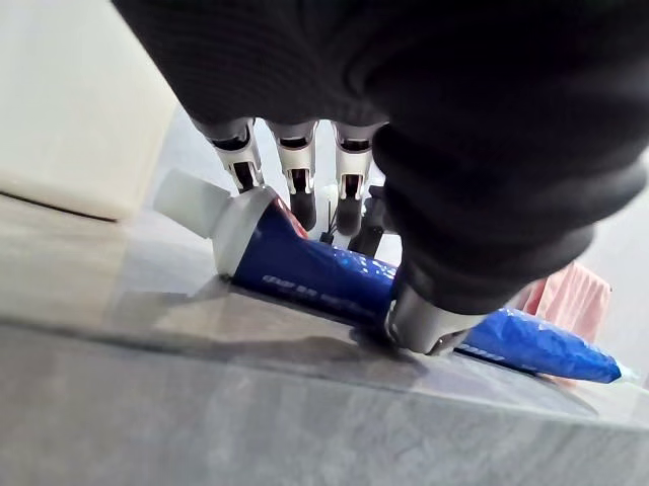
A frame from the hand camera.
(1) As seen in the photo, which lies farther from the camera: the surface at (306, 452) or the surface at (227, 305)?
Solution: The surface at (227, 305)
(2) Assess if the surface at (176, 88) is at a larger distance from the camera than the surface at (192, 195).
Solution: Nope
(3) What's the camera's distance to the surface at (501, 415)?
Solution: 0.080 metres
